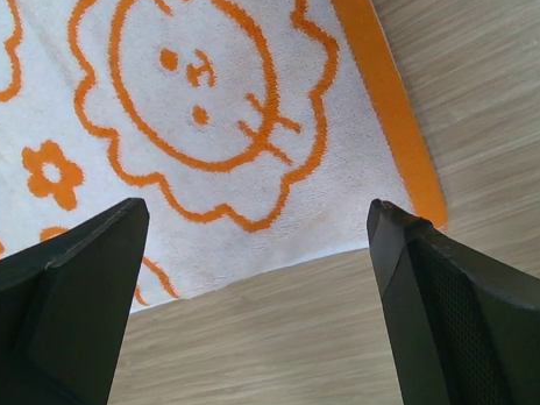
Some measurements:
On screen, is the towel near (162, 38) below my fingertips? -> no
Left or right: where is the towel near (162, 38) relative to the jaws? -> left
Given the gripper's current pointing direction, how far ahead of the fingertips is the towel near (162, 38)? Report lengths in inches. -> 4.5in
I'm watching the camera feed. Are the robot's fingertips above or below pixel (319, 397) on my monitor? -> above
